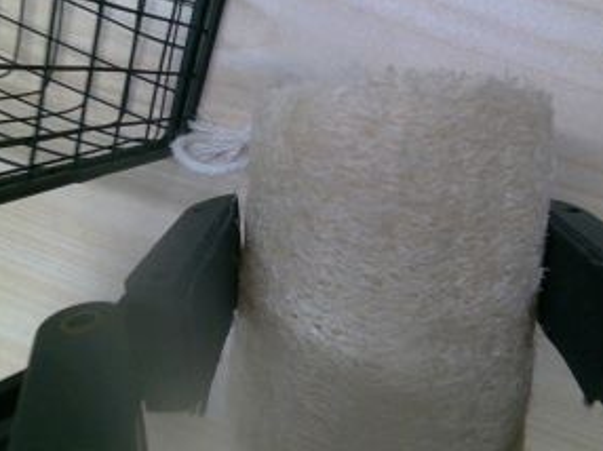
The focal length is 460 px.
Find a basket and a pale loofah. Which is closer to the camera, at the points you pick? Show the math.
Basket: pixel (55, 36), depth ≈ 13.8 cm
Pale loofah: pixel (399, 171), depth ≈ 6.8 cm
Compare the depths: 6.8 < 13.8
Closer to the camera: pale loofah
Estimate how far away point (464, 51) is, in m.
0.119
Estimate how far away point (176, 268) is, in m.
0.072
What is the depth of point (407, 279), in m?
0.070
